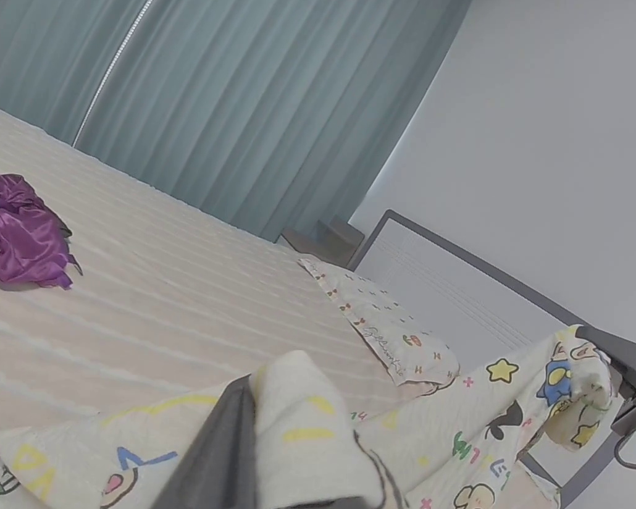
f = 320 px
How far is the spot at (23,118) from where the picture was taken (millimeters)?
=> 1036 mm
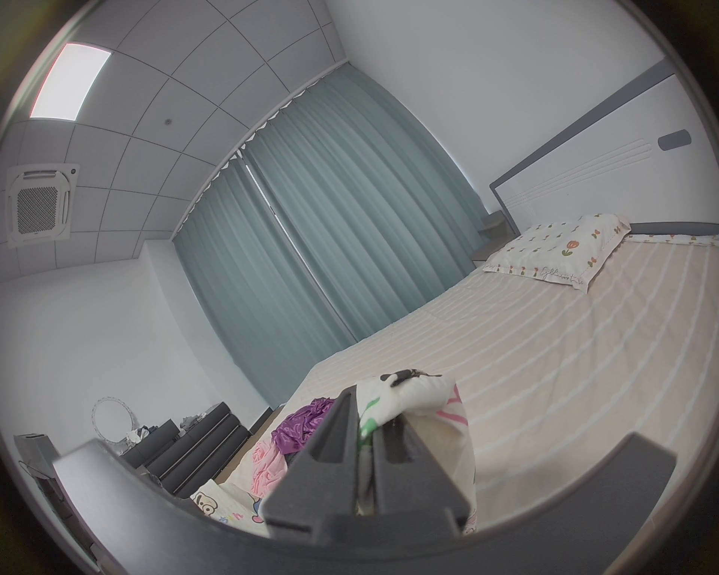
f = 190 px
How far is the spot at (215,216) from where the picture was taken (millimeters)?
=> 1934 mm
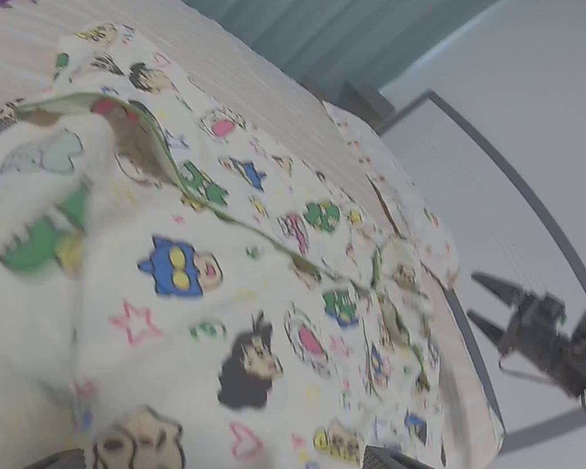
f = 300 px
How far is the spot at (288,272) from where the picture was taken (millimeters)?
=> 246 mm
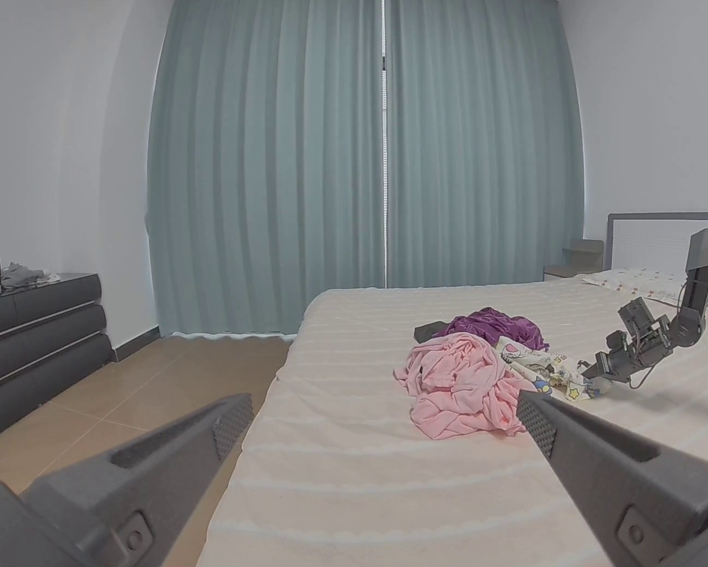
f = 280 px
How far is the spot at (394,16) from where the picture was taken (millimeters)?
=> 1492 mm
